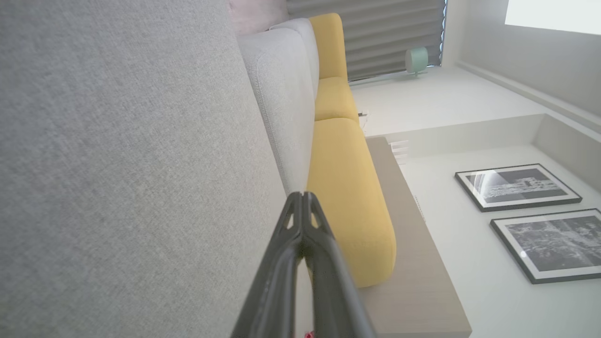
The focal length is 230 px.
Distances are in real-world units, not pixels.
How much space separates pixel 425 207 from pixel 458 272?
49.8 centimetres

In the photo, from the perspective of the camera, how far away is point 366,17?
3.062 metres

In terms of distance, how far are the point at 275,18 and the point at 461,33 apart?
2.618 metres

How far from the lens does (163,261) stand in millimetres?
164

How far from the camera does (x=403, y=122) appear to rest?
2075 millimetres

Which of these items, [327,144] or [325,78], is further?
[325,78]

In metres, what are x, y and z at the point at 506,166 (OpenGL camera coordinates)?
(1.614, 0.099, -1.737)

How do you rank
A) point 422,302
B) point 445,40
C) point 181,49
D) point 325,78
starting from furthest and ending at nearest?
point 445,40, point 325,78, point 422,302, point 181,49

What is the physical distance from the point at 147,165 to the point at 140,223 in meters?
0.040

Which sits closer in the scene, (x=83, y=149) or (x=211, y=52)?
(x=83, y=149)

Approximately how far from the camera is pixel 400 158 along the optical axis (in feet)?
6.798

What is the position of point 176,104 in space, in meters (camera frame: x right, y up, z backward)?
(-0.104, 0.063, -0.192)

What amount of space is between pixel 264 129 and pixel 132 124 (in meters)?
0.293

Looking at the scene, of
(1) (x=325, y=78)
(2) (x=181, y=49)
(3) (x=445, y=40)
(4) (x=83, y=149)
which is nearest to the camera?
(4) (x=83, y=149)

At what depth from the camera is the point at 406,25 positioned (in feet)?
10.093

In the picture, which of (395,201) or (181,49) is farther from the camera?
(395,201)

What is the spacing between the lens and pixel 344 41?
3.248m

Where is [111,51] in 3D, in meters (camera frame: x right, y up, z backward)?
(-0.119, 0.081, -0.139)

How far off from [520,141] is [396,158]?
1.048 metres

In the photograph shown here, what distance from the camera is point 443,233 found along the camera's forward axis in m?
1.380

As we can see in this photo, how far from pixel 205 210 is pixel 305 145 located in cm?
74.7

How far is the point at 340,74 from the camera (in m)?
2.642

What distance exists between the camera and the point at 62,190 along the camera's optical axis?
4.31 inches
